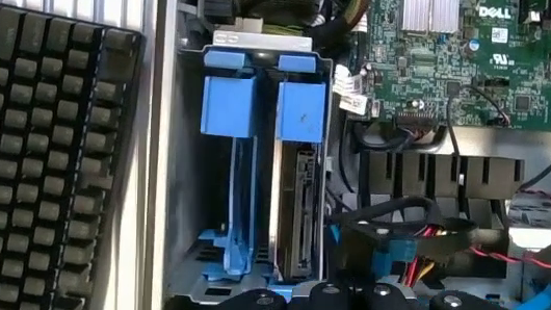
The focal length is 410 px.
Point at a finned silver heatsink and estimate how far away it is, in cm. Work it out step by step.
Location: (433, 4)
Endpoints: (403, 2), (460, 5)
Size in pixels = √((460 − 403)² + (5 − 2)²) = 57 px
Real size ≈ 4.5 cm
Distance from the camera = focal length × real size ÷ size in pixels = 410 × 4.5 ÷ 57 = 32.4 cm
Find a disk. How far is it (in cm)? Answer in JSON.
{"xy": [297, 211], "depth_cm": 19.5}
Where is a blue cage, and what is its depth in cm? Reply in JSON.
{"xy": [229, 102], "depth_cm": 18.5}
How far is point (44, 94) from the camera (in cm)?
30.2
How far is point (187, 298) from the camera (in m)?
0.190
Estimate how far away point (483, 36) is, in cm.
33.0
